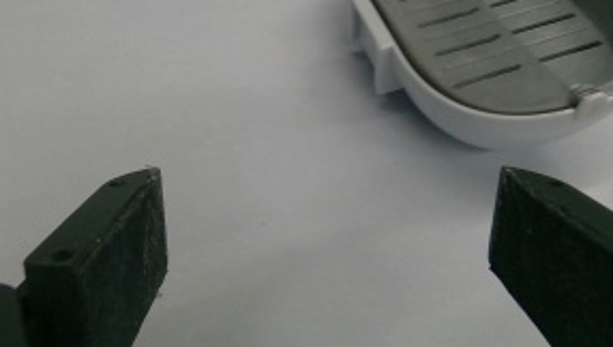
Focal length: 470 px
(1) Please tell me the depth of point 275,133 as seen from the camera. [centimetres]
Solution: Point 275,133 sits 19.1cm from the camera.
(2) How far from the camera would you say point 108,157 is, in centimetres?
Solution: The camera sees point 108,157 at a depth of 17.0cm.
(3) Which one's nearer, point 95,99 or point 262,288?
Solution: Comparing point 95,99 with point 262,288, the nearer to the camera is point 262,288.
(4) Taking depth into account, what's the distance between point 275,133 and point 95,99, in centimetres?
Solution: The distance separating point 275,133 and point 95,99 is roughly 7.5cm.
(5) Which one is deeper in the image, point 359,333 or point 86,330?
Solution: Of point 86,330 and point 359,333, the one with the larger depth is point 359,333.
